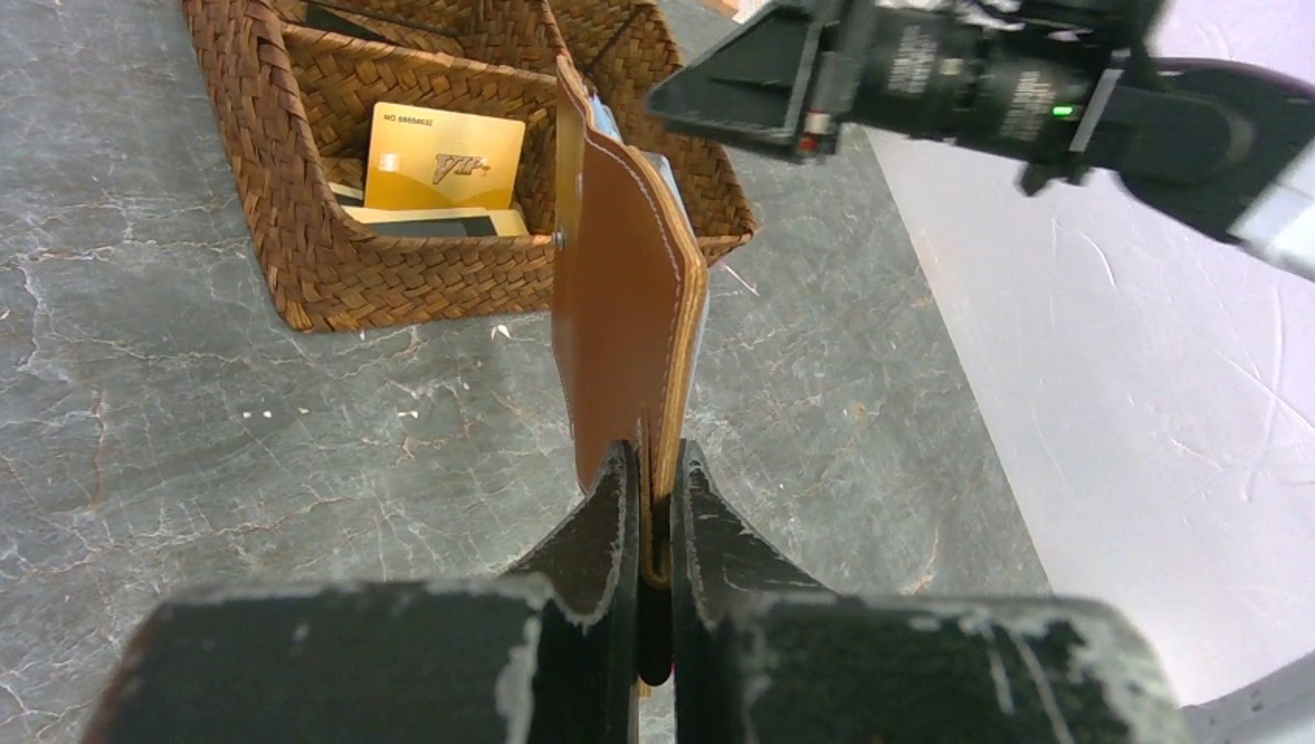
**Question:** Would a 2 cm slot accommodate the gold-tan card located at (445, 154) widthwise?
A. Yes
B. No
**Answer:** B. No

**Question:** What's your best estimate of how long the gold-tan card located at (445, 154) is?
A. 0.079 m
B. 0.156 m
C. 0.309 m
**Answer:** A. 0.079 m

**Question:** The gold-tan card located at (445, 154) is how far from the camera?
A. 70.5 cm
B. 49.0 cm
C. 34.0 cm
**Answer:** C. 34.0 cm

